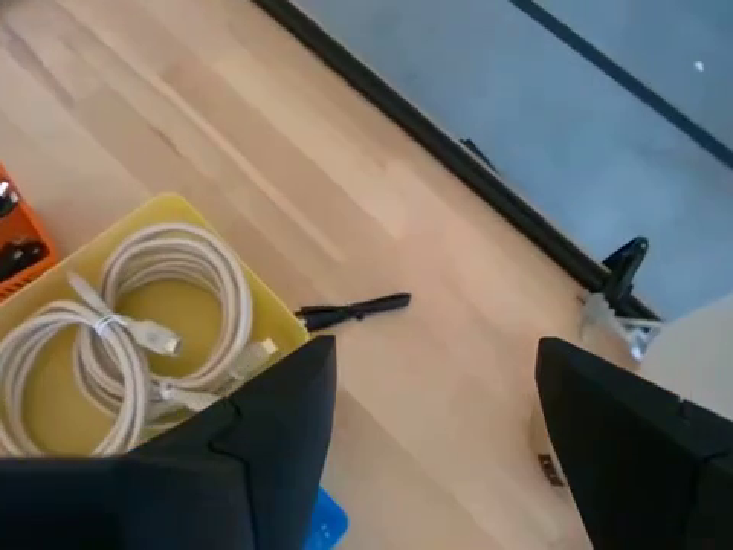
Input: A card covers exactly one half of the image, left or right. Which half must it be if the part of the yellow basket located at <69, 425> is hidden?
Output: Left.
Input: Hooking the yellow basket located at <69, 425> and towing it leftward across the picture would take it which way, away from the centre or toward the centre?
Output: Away from the centre.
